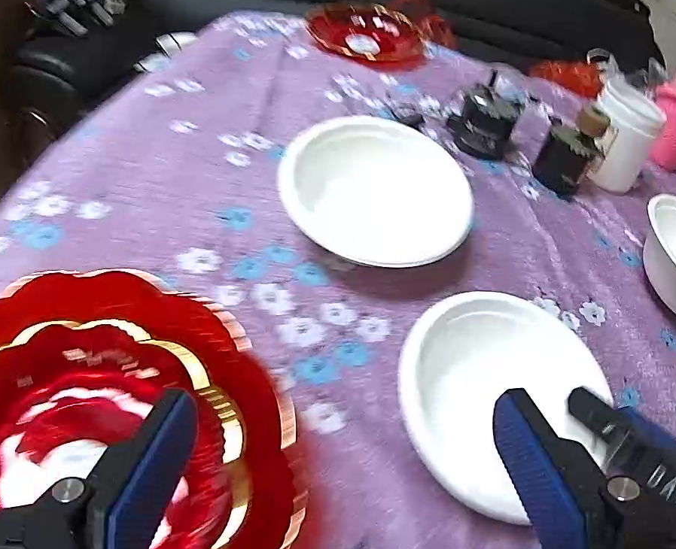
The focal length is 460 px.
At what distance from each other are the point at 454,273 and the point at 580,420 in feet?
0.487

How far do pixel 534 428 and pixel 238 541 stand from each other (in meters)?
0.134

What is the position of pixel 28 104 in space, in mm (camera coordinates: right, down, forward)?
(-872, -472, 1023)

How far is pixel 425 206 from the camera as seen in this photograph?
0.331m

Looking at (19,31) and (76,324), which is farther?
(19,31)

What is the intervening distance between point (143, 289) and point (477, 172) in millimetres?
325

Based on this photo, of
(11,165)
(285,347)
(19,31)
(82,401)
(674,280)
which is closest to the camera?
(82,401)

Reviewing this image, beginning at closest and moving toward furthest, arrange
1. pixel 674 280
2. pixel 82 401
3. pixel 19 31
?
1. pixel 82 401
2. pixel 674 280
3. pixel 19 31

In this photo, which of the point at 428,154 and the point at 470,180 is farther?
the point at 470,180

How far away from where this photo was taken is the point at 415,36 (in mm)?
582

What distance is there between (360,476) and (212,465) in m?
0.077

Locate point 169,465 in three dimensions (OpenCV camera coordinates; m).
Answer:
(-0.038, 0.043, 0.093)

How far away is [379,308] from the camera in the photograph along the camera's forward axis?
29.7 cm

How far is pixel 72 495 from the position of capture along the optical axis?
7.0 centimetres

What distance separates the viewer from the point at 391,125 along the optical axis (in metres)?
0.340

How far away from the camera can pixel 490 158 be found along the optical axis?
439 mm

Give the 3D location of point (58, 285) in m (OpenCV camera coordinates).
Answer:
(-0.149, 0.006, 0.214)

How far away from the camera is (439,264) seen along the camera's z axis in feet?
1.089

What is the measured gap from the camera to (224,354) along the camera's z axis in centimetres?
21.4

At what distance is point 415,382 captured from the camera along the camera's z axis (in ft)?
0.677

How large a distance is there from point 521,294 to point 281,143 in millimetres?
242
